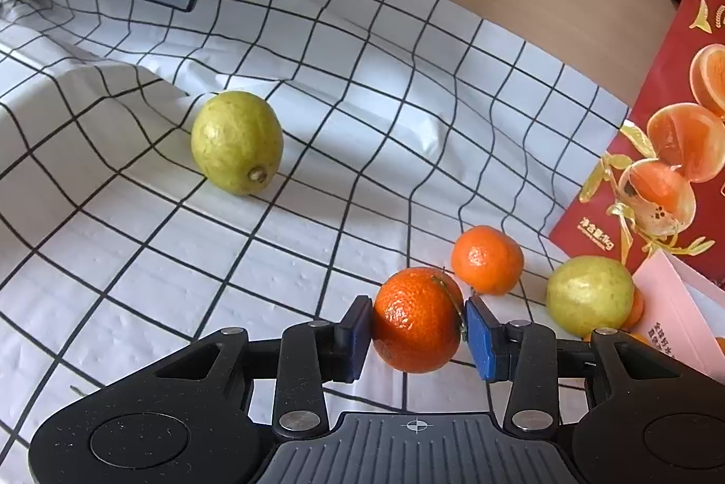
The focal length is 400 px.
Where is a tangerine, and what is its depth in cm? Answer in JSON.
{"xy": [418, 304], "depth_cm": 13.9}
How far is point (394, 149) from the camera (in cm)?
30.7
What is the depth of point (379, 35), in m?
0.352
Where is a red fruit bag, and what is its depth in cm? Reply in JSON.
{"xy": [723, 137], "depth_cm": 28.5}
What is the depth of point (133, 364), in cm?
11.4
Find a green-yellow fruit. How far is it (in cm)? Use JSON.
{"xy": [236, 132], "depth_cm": 20.0}
